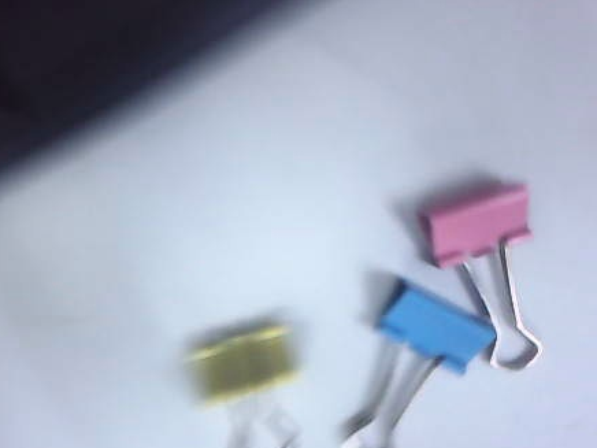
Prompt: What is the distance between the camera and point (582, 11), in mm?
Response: 164

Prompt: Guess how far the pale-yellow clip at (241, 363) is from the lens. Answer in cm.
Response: 15.9

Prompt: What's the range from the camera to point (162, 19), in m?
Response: 0.137

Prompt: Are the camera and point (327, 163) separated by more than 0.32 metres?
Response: no

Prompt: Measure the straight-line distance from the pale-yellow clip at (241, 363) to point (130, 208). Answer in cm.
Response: 4.9

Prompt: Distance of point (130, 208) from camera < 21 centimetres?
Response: yes

